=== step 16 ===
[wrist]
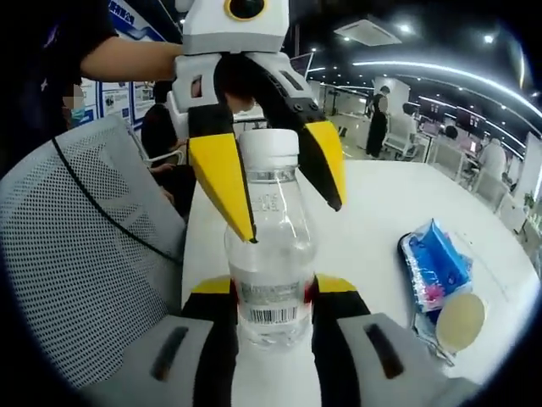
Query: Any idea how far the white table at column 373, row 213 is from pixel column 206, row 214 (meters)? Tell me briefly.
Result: approx 0.333 m
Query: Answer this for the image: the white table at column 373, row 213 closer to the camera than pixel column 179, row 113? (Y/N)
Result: N
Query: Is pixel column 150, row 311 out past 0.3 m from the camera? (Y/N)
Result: N
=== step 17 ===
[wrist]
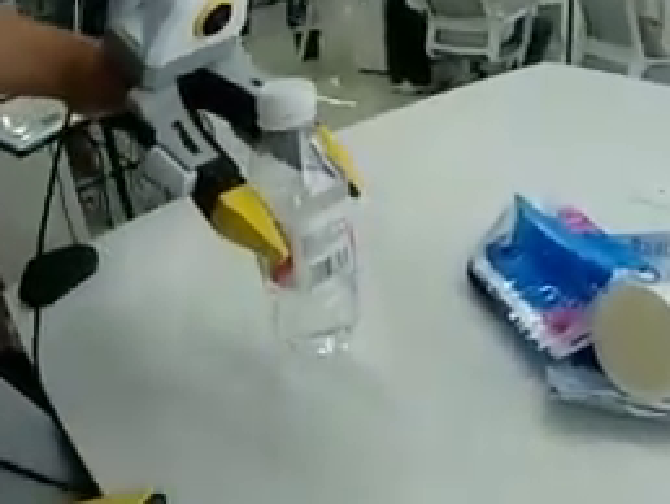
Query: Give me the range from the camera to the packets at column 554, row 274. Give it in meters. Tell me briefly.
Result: 0.376 m, roughly.
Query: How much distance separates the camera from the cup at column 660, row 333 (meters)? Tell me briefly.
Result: 0.264 m, roughly.
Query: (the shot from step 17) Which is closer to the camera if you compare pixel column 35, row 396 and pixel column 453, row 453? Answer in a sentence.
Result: It's pixel column 453, row 453.
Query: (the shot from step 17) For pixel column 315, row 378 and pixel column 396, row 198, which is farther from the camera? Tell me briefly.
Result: Pixel column 396, row 198, by depth.
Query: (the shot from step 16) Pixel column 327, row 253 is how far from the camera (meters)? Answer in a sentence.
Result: I'd estimate 0.246 m.
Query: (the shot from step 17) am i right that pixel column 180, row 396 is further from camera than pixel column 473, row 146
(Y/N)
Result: N
